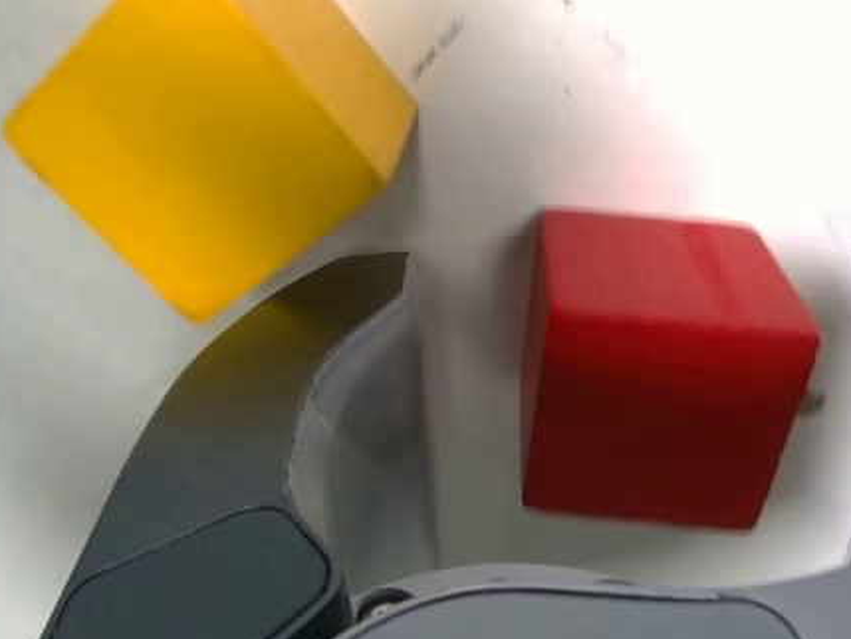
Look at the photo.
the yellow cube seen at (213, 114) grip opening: 54 millimetres.
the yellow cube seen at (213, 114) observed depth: 103 millimetres.
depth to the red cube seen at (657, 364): 109 millimetres.
